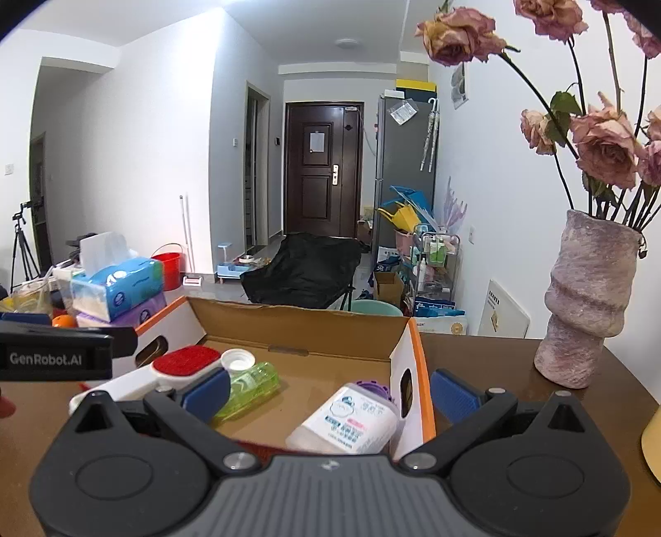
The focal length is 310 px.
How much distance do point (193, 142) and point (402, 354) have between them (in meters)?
2.706

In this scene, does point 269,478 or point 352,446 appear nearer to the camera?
point 269,478

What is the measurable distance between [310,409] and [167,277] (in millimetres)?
2688

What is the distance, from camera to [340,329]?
0.402m

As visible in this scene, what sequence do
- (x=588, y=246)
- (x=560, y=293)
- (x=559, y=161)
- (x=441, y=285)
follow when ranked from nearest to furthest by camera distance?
(x=588, y=246) < (x=560, y=293) < (x=559, y=161) < (x=441, y=285)

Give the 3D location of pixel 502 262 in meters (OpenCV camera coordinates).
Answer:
(0.736, -0.153, 1.175)

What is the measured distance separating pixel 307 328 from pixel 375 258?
2.578m

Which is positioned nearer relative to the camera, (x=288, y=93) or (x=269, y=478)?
(x=269, y=478)

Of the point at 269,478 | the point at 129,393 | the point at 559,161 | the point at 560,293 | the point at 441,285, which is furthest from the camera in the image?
the point at 441,285

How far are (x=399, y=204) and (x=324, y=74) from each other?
2764 mm

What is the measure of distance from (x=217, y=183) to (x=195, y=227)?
0.457m

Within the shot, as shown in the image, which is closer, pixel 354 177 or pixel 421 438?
pixel 421 438

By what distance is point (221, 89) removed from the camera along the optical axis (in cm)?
223.3

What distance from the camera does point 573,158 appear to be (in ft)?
2.017

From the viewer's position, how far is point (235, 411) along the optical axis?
300mm

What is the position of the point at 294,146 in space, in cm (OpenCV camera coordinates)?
(-55.7, -227.9, 418.3)

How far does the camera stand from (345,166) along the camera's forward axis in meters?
4.223

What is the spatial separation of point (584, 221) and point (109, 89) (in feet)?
12.746

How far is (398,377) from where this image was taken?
342 millimetres

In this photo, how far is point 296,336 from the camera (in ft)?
1.366

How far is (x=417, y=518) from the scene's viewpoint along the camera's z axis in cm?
4.0

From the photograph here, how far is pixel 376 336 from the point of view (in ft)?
1.306

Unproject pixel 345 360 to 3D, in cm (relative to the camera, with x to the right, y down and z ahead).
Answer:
(1.8, 8.4, 41.2)
